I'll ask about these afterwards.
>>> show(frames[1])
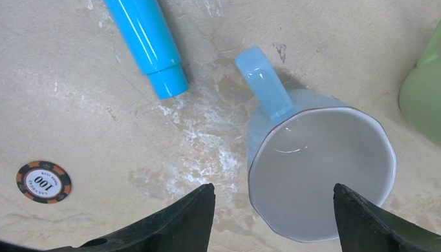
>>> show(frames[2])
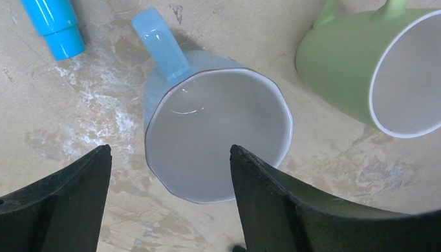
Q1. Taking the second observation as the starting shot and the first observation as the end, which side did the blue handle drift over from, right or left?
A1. left

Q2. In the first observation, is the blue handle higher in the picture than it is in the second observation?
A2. no

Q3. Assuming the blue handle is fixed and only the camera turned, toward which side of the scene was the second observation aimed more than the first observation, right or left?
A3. right

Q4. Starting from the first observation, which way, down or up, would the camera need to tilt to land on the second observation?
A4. down

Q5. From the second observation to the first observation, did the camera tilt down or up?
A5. up

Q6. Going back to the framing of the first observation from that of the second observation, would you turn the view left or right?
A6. left

